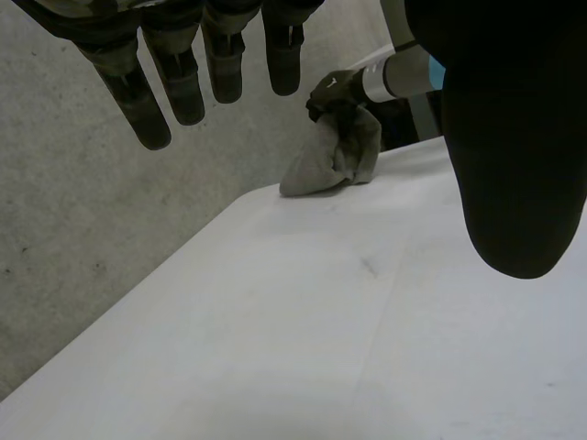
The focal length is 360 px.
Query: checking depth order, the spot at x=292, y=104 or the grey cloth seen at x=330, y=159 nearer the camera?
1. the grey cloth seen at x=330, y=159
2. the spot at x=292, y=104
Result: 1
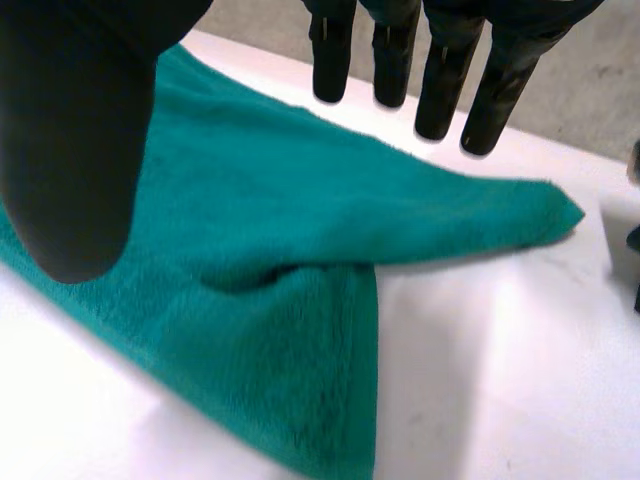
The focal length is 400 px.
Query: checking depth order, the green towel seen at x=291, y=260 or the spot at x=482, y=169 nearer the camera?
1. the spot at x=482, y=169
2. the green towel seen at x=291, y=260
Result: 2
